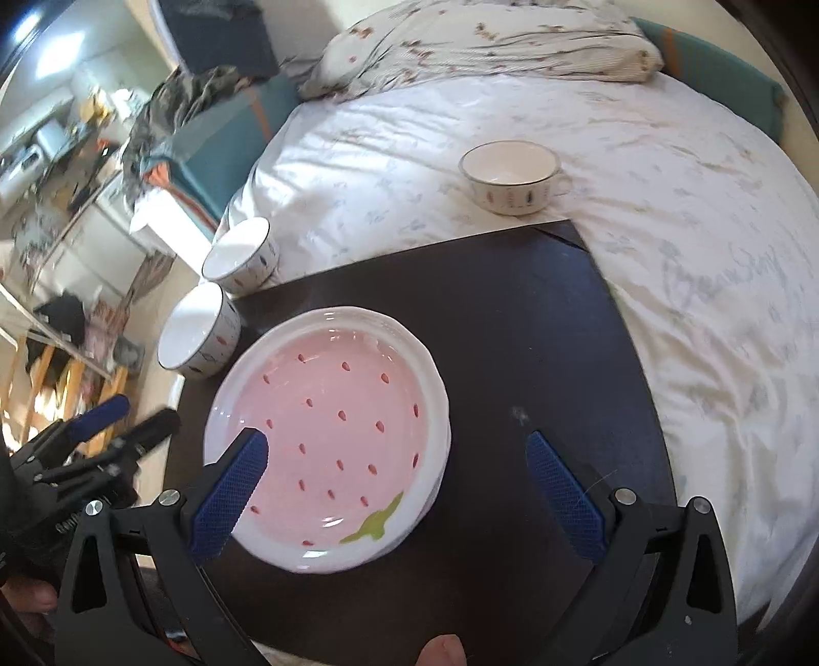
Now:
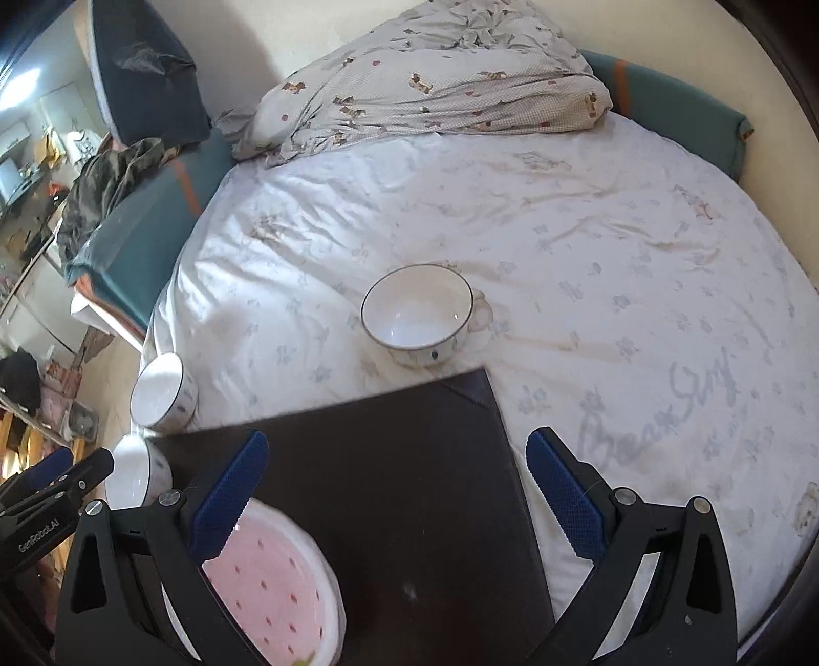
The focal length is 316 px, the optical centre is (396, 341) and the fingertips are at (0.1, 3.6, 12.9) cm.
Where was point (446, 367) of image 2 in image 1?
[535, 217]
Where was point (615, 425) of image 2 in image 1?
[692, 268]
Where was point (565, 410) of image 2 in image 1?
[647, 252]
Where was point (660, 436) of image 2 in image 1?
[731, 284]
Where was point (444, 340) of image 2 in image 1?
[540, 181]
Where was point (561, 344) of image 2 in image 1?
[636, 206]
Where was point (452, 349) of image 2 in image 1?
[542, 199]
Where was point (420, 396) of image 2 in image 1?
[515, 236]
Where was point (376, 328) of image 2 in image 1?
[476, 172]
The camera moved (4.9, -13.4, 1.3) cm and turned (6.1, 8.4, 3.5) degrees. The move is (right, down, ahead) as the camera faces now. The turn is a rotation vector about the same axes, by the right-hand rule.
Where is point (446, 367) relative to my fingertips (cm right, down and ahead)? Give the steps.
Match in image 1: (535, 217)
Lens distortion: too large to triangulate
Depth by eye ≈ 31.9 cm
Right of the camera = (x − centre x) × depth ÷ focal length = (446 − 396) × 31.9 ÷ 316 = 5.0 cm
Down from the camera = (y − centre y) × depth ÷ focal length = (367 − 341) × 31.9 ÷ 316 = 2.6 cm
From the fingertips = (right, down, depth) − fingertips = (5.0, 2.6, 31.9) − (0.1, 3.6, 12.9) = (4.9, -1.0, 19.0) cm
Between the fingers? no
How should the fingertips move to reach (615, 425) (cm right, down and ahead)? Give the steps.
Match in image 1: (692, 268)
Lens distortion: too large to triangulate
Depth by eye ≈ 22.2 cm
Right of the camera ≈ 19.2 cm
Down from the camera ≈ 7.5 cm
From the fingertips = (right, down, depth) − fingertips = (19.2, 7.5, 22.2) − (0.1, 3.6, 12.9) = (19.1, 3.9, 9.3) cm
Between the fingers? no
